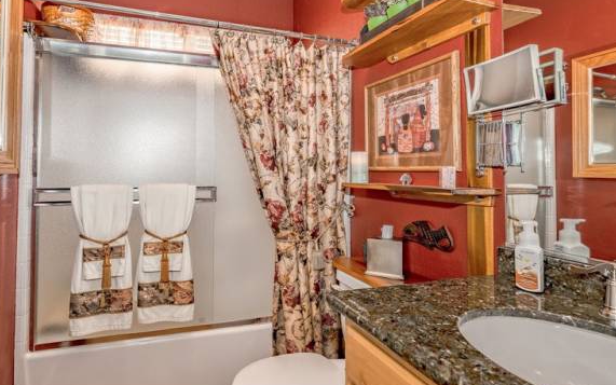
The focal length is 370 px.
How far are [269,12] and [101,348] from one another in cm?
236

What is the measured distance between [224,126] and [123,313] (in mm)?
1037

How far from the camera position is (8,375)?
5.03ft

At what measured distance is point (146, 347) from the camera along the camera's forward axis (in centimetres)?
180

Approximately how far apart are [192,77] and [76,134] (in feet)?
2.06

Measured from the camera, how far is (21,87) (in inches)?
59.5

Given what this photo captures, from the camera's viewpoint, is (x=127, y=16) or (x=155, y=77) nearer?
(x=155, y=77)

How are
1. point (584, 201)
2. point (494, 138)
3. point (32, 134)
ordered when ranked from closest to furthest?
point (584, 201) < point (494, 138) < point (32, 134)

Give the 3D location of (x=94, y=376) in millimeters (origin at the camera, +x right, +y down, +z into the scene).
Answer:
(-1005, 864, 1713)

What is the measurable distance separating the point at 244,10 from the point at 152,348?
2237 millimetres

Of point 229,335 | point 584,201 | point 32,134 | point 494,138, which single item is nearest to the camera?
point 584,201

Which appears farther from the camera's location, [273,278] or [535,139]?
[273,278]

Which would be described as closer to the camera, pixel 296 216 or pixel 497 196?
pixel 497 196

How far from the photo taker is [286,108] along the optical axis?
6.13 ft

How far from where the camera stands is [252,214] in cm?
202

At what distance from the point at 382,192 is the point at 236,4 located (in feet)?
5.78

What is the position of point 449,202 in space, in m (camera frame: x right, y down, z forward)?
(0.52, 0.04, 1.40)

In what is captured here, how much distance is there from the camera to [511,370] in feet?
2.57

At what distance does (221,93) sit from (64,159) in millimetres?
821

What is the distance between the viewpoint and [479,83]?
1.21 metres

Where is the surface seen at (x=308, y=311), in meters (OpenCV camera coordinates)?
(0.00, 0.61, 1.92)

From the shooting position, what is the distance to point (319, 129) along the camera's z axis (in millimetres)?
1942

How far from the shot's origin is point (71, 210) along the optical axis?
5.60 feet
